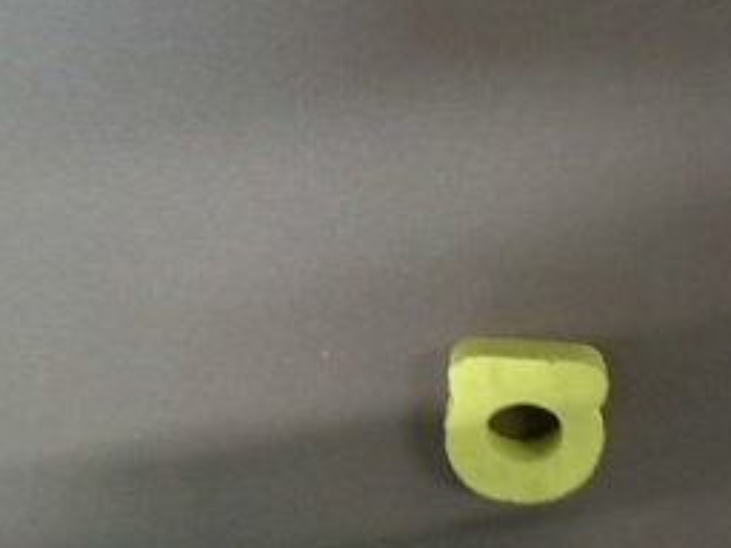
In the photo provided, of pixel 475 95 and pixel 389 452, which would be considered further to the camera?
pixel 389 452

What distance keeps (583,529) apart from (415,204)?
62mm

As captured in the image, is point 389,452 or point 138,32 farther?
point 389,452

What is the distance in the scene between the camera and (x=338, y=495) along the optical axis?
0.605 ft

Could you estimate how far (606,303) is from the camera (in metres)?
0.17

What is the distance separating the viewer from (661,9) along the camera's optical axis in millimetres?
150

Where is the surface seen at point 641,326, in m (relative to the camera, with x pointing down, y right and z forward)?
(0.008, 0.042, 0.168)

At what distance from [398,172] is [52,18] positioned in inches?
2.10

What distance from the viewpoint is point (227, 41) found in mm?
159

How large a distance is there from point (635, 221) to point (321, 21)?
54 millimetres

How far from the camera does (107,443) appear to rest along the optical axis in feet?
0.61

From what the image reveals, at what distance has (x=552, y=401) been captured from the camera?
0.550 feet

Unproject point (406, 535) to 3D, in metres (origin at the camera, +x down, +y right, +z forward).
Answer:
(0.042, 0.007, 0.186)

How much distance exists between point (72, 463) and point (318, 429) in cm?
4.0

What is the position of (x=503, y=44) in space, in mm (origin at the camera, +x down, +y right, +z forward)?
(-33, 20, 154)

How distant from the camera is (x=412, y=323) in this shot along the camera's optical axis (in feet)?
0.56

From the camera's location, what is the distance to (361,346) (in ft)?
0.57

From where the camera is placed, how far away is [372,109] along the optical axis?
16.0 centimetres

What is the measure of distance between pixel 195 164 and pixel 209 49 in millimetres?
17

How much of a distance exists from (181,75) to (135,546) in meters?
0.08
